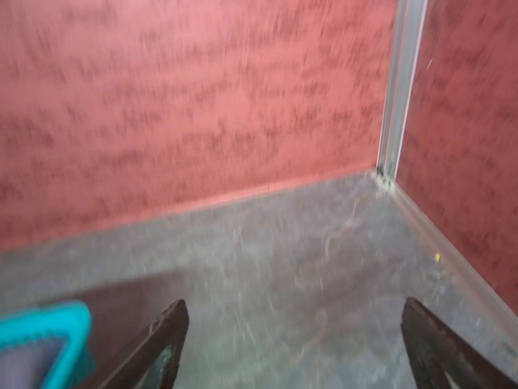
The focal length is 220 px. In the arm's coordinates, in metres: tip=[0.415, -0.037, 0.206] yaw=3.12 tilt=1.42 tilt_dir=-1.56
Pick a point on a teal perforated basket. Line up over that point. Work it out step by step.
Teal perforated basket: at (60, 320)
Where the gripper would land: below the picture
Error right in the picture ≈ -0.238 m
Error up in the picture ≈ 0.057 m
Picture right, in the arm's axes = (cos(yaw), sin(yaw)) = (cos(3.12), sin(3.12)) = (-1.000, 0.022)
Picture up, in the arm's axes = (-sin(yaw), cos(yaw)) = (-0.022, -1.000)
Move = error right × picture right + error up × picture up = -0.238 × (-1.000, 0.022) + 0.057 × (-0.022, -1.000) = (0.237, -0.062) m
New position = tip + move = (0.415, -0.037) + (0.237, -0.062) = (0.652, -0.099) m
Length of the move = √(0.237² + (-0.062)²) = 0.245 m
Lined up to begin with (within 0.02 m)? 0.245 ≥ 0.02, so no
